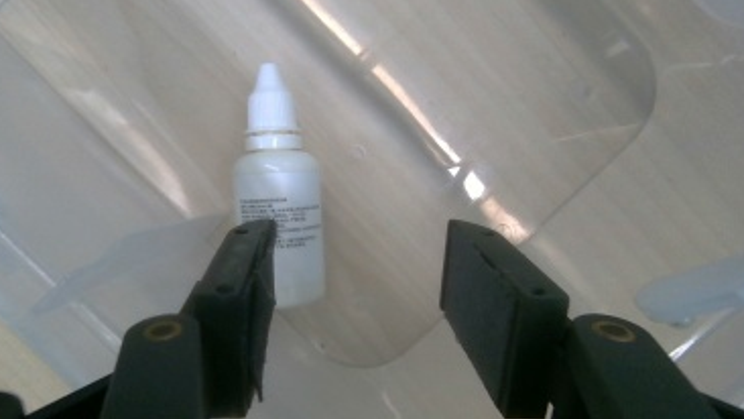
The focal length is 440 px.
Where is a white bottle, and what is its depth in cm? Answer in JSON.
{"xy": [279, 188], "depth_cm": 14.6}
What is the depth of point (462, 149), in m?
0.18
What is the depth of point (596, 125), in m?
0.17
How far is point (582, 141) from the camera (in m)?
0.17
